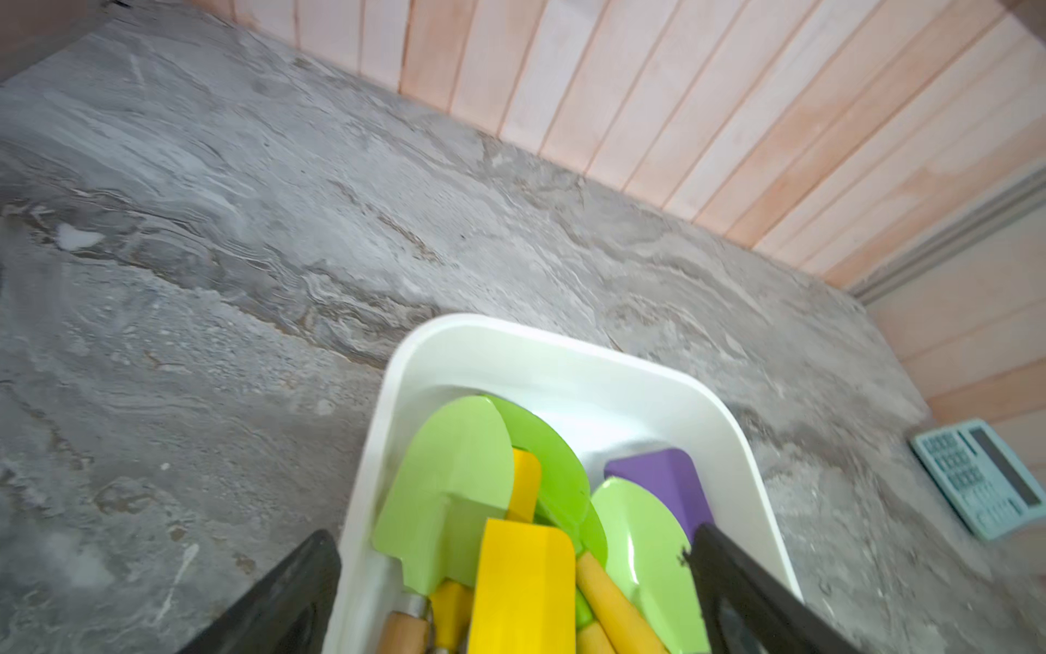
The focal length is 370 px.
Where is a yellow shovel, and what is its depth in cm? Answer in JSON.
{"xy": [524, 582], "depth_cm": 17.3}
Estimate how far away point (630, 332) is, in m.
0.37
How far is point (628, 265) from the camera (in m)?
0.43
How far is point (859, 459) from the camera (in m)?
0.42
